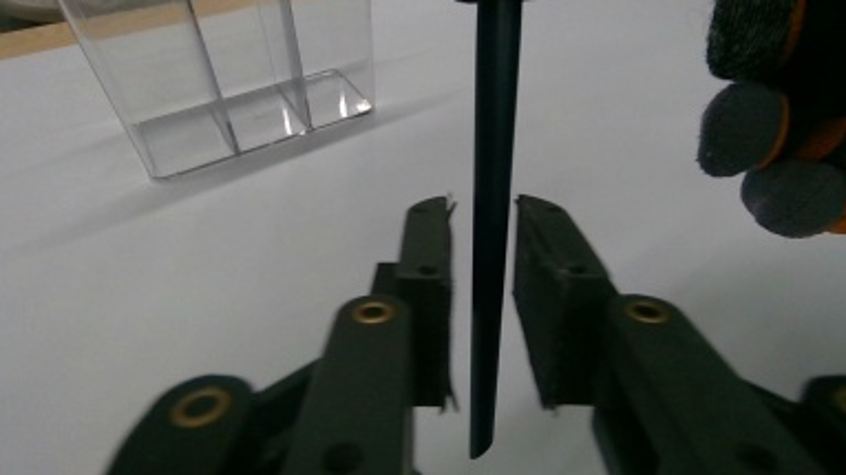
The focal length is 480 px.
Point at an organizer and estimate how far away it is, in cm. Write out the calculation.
Pixel: (224, 29)
Edges: (89, 61), (372, 61)
Span in the image = 372 − 89 = 283 px
Physical span ≈ 12.8 cm
Distance = focal length × physical span ÷ span in the image = 480 × 12.8 ÷ 283 = 21.7 cm
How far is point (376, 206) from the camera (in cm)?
23.4
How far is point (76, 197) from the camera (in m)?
0.231
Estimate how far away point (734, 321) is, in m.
0.195
